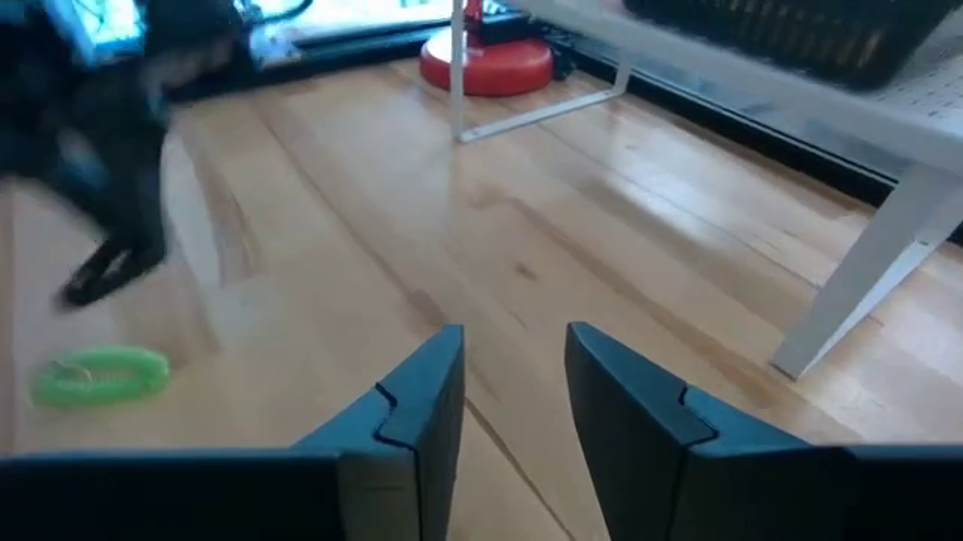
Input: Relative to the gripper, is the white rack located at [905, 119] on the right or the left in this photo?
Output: Right.
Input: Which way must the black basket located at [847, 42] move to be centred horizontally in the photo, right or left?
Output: Left.
